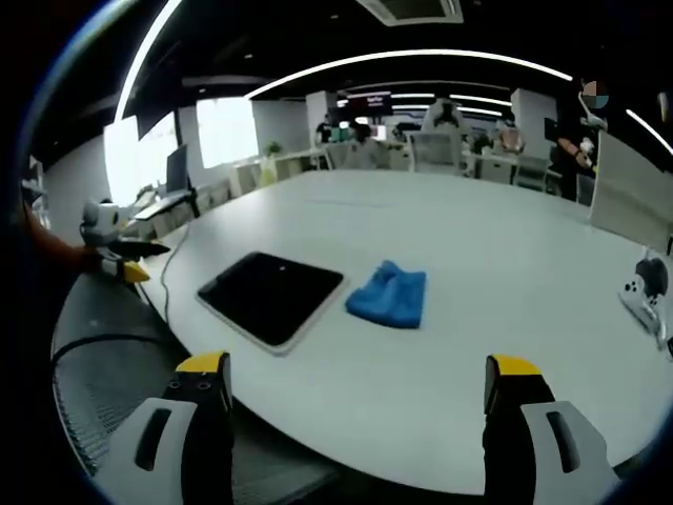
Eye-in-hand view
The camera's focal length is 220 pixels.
Q: Give me the depth of pixel column 172, row 237. Use millimeters.
A: Its depth is about 633 millimeters.
Q: Distance of pixel column 322, row 419 from the lens (millimeters)?
A: The camera is 161 millimeters from pixel column 322, row 419.
Q: how far is it pixel column 178, row 255 to pixel column 452, row 143
Use millimeters.
A: ~1851 millimeters
Q: what's the real distance pixel column 227, row 274 to pixel column 306, row 102
Use millimeters.
A: 6836 millimeters
Q: Give me the range from the camera to pixel column 452, row 143. Use millimeters.
A: 1452 millimeters from the camera.
Q: Is pixel column 178, row 255 in front of pixel column 306, row 102, as seen from the camera?
A: Yes
